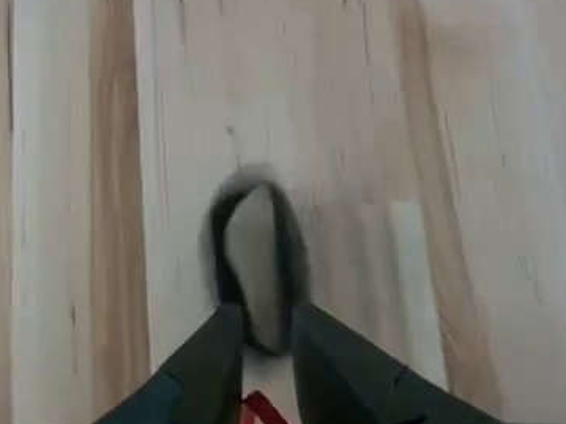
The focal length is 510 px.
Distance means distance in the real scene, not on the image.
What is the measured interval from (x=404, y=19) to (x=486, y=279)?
90 mm

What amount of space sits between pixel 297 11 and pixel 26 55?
0.315 feet

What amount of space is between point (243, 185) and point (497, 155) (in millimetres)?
81

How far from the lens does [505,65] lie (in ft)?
0.585

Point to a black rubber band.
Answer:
[256,252]

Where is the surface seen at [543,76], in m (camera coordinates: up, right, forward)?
(0.044, 0.084, 0.178)

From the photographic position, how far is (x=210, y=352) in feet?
0.257

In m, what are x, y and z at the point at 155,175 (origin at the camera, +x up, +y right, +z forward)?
(0.012, -0.042, 0.165)

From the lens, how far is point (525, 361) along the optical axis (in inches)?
6.13

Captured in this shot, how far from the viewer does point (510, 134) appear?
0.173 m

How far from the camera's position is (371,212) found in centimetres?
16.5

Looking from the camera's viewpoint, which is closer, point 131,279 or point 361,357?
point 361,357

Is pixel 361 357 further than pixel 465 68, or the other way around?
pixel 465 68

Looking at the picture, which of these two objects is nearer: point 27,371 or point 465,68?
point 27,371

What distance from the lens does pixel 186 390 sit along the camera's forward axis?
65mm

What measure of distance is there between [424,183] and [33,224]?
0.127m

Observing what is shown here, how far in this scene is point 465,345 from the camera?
0.512ft

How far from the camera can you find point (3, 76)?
171mm
